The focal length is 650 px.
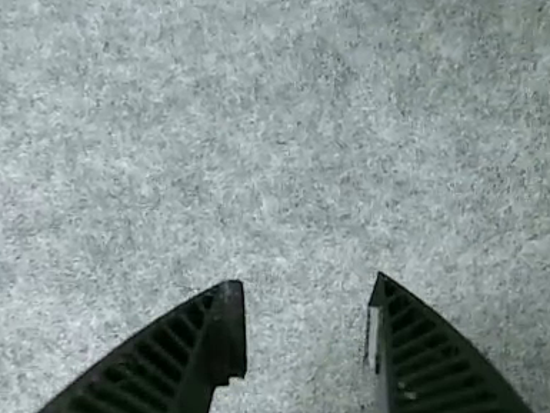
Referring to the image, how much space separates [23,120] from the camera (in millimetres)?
209

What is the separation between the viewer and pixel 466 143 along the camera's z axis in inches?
8.23

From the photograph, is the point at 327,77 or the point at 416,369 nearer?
the point at 416,369

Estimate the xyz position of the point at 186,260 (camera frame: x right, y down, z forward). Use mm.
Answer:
(-30, 18, 221)

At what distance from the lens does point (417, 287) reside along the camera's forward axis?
0.222m

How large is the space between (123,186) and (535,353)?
0.152 meters

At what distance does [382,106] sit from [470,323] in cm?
8.2

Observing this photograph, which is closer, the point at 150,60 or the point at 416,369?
the point at 416,369

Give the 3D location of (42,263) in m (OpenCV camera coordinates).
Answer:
(-0.080, 0.020, 0.222)

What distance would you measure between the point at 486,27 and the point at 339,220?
75 mm

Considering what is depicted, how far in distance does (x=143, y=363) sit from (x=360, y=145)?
12.4cm

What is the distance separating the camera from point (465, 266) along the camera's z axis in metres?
0.220

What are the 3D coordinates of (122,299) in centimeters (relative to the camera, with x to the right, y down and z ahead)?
(-5.3, 3.2, 22.5)

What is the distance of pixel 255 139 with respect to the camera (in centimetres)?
20.9

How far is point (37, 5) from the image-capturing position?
19.9cm

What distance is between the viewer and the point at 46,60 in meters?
0.203

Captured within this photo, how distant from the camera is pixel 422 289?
8.76 inches

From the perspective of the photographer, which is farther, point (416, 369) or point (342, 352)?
point (342, 352)

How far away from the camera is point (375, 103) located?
0.206m

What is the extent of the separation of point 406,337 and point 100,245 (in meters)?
0.137
